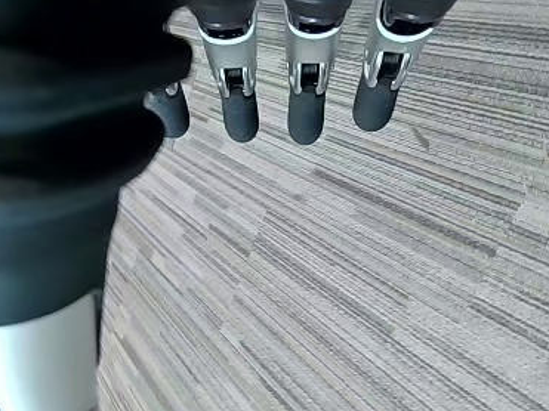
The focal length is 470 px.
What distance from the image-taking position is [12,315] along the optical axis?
67 mm

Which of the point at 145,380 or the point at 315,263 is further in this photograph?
the point at 145,380

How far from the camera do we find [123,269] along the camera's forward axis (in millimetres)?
1447

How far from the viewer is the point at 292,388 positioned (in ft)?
2.809

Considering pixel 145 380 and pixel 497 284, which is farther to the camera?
pixel 145 380

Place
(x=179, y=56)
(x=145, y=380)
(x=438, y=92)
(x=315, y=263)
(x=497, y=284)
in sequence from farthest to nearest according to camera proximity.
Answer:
(x=145, y=380) > (x=315, y=263) > (x=438, y=92) > (x=497, y=284) > (x=179, y=56)

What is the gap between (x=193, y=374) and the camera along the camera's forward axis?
109.3cm

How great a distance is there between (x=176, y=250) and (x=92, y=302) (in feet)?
3.904

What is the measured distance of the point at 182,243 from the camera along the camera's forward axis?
3.997 ft

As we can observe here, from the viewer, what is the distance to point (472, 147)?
2.256ft

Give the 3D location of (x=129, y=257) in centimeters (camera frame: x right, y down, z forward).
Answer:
(-45.1, 16.3, 143.3)

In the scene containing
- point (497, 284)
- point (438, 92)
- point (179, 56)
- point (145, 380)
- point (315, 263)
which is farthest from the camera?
point (145, 380)

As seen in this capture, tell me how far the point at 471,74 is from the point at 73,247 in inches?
29.10

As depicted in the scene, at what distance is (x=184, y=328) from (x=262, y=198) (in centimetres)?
40.8

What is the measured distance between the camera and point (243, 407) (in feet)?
3.090

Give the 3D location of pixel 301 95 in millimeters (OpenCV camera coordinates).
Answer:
(9, -39, 171)

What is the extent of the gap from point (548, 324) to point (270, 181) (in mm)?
591

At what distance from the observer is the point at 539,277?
1.930 feet

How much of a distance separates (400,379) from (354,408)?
0.104 m

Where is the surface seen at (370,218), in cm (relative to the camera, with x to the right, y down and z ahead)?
(16.3, 2.2, 79.6)

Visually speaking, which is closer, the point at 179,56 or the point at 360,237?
the point at 179,56

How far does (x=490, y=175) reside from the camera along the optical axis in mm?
661

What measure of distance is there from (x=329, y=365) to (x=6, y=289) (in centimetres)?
79.6
